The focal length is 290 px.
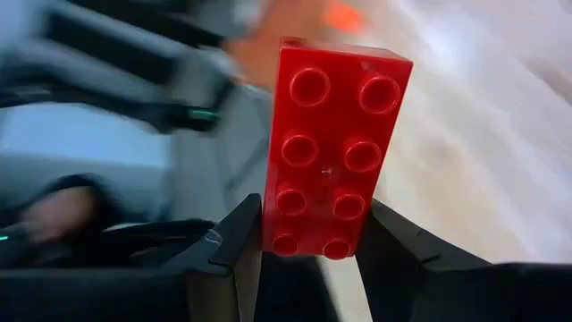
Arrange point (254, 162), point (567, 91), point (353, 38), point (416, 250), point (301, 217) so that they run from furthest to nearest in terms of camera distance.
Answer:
point (254, 162) > point (353, 38) > point (567, 91) > point (301, 217) > point (416, 250)

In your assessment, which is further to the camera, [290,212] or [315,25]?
[315,25]

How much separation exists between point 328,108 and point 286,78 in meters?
0.01

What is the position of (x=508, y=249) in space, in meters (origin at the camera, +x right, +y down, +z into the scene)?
(0.186, 0.075, 0.238)

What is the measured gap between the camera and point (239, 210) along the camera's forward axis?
3.47 inches

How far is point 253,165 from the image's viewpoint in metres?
2.22

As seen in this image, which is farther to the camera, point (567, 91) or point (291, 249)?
point (567, 91)

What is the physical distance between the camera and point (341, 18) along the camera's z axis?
42.3 cm

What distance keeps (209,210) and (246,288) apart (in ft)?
9.25

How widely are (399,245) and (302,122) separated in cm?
3.8

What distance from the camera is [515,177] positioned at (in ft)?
0.79

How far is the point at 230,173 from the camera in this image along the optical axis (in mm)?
2518

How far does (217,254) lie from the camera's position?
0.06m

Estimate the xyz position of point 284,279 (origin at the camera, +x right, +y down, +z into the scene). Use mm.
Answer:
(0, 181, 436)

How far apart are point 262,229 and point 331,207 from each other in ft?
0.07

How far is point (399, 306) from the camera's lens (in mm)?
69

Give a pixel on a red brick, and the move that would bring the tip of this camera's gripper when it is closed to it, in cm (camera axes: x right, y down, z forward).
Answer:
[331,147], offset (0.2, -2.1, -3.3)

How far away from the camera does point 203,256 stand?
62 millimetres
